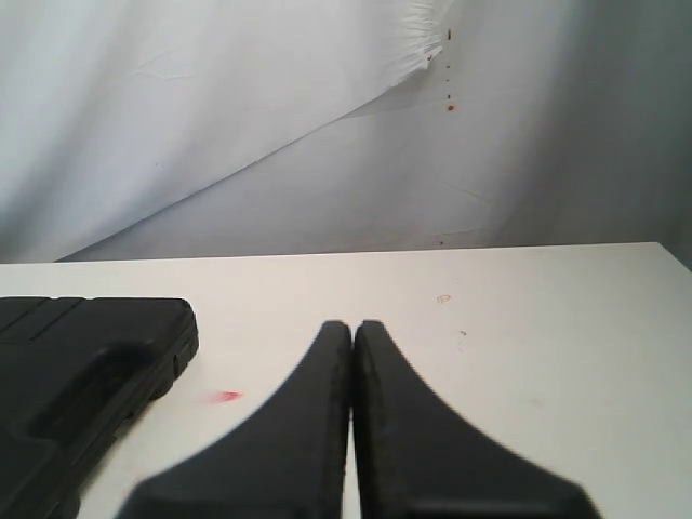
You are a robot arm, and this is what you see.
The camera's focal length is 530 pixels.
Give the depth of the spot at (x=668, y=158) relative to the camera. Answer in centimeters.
87 centimeters from the camera.
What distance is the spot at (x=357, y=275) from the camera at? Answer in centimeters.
About 65 centimeters.
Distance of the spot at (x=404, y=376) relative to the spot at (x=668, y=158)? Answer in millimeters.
951 millimeters
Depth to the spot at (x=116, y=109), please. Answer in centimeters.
Roughly 89 centimeters from the viewpoint.
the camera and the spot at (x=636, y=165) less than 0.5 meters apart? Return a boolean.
false
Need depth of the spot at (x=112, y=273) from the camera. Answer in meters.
The spot at (x=112, y=273) sits about 0.70 meters away.
